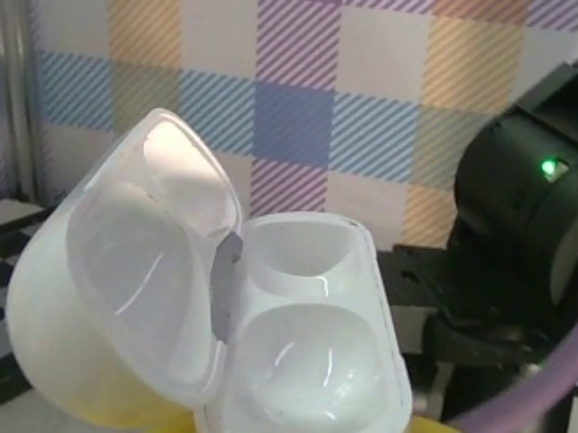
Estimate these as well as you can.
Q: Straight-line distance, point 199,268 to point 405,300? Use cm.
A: Around 14.8 centimeters
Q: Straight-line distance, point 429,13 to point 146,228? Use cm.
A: Around 63.7 centimeters
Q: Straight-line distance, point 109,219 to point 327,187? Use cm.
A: Around 70.3 centimeters
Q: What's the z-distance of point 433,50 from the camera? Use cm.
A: Around 67.4 centimeters
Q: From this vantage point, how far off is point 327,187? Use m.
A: Around 0.768 meters
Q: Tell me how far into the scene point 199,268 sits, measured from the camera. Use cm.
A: Around 7.9 centimeters
